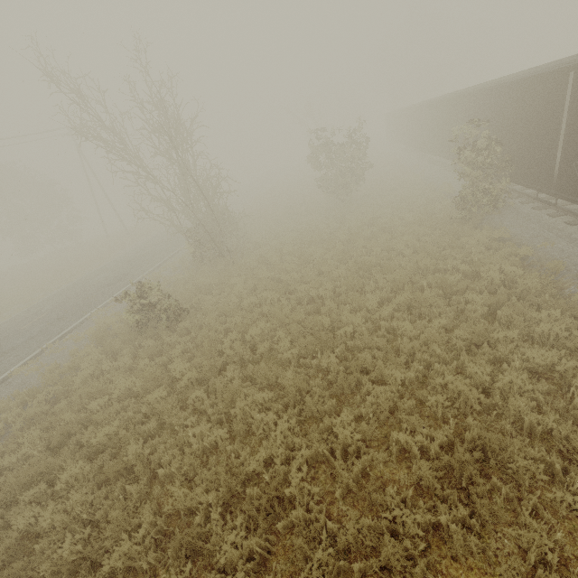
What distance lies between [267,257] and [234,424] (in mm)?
10501

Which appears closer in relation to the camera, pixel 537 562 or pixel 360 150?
pixel 537 562

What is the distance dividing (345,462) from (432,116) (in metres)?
25.0

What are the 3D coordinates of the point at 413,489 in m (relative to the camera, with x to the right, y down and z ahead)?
(2.10, 3.38, 4.88)

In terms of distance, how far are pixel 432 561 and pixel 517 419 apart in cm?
294

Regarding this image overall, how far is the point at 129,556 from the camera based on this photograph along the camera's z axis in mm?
4758

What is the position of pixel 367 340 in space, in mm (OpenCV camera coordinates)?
(2177, 1447, 8055)

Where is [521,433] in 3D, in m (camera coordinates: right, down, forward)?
(4.20, 2.62, 5.21)

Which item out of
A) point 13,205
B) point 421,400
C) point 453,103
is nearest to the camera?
point 421,400

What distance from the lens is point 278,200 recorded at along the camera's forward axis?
1198 inches

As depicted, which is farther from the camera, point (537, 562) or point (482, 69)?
point (482, 69)

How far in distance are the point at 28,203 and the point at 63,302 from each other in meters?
30.5

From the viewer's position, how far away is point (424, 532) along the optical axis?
4352 millimetres

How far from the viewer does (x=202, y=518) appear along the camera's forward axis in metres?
5.00

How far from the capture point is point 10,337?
1444 centimetres

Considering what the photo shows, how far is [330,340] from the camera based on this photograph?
26.0 ft

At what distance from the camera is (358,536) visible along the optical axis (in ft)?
13.8

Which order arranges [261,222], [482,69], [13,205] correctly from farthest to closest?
[482,69]
[13,205]
[261,222]

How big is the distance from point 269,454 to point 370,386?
2615mm

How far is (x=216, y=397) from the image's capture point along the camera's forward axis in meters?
7.91

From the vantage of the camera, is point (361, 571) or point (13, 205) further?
point (13, 205)

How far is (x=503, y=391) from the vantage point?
573cm
